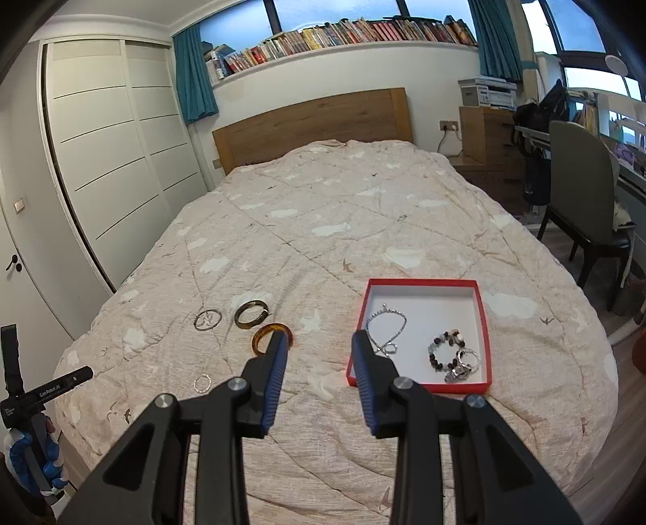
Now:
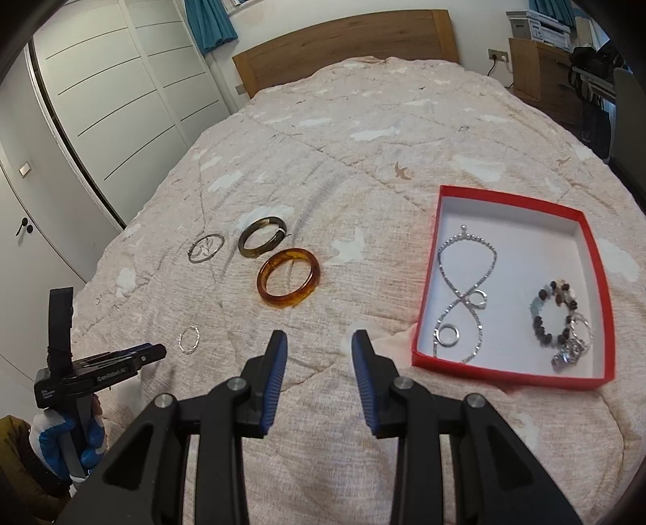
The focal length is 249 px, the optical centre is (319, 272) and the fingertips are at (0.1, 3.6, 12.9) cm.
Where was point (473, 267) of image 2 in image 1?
[389, 329]
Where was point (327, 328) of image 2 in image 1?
[299, 370]
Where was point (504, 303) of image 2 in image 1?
[410, 347]
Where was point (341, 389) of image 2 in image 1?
[310, 402]
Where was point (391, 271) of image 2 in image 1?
[337, 335]
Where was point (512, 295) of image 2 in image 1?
[416, 342]
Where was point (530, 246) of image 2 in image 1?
[433, 311]
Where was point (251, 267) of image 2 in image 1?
[246, 335]
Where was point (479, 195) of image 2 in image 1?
[397, 282]
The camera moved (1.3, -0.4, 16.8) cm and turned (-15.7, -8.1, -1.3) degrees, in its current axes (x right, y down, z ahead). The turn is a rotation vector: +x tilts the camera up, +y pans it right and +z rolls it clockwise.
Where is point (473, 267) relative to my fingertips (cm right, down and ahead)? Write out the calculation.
Match in image 1: (389, 329)
Lens distortion: too large to triangulate
Estimated depth: about 22.2 cm
Right of the camera: about 15.9 cm
Down from the camera: about -0.5 cm
Offset = (right, down, depth) - fingertips = (15.9, -0.5, 22.2) - (0.1, 3.6, 12.9) = (15.8, -4.1, 9.3) cm
Between the fingers? no
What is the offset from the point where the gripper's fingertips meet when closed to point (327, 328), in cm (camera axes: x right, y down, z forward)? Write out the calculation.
Match in image 1: (299, 370)
Lens distortion: too large to triangulate
Estimated depth: about 22.7 cm
Right of the camera = (x - centre x) * depth / focal length = (327 - 319) * 22.7 / 249 = 0.7 cm
Down from the camera = (y - centre y) * depth / focal length = (328 - 272) * 22.7 / 249 = 5.1 cm
Offset = (right, down, depth) - fingertips = (0.7, 5.1, 22.7) - (0.1, 3.6, 12.9) = (0.6, 1.5, 9.8) cm
Between the fingers? no
